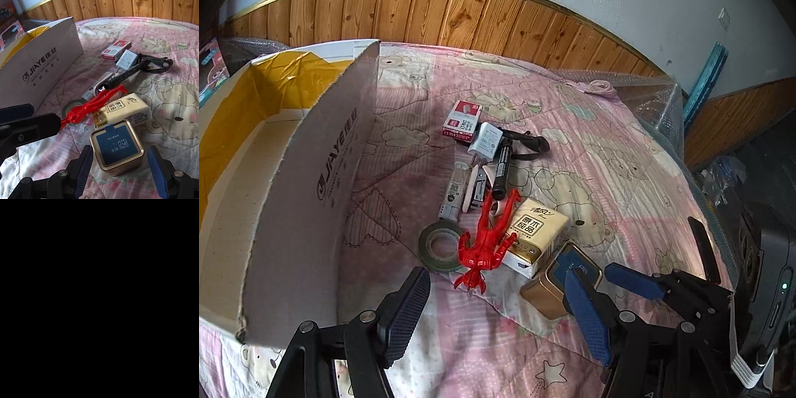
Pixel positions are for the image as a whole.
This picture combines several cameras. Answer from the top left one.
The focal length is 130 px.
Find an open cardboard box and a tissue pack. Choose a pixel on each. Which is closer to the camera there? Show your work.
Open cardboard box: at (42, 63), depth ~ 22.4 cm
Tissue pack: at (124, 110), depth ~ 17.0 cm
Compare the depths: 17.0 < 22.4
Closer to the camera: tissue pack
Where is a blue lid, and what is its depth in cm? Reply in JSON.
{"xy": [117, 148], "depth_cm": 12.9}
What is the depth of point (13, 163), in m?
0.172
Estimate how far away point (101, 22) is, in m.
0.516
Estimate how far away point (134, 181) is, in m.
0.147
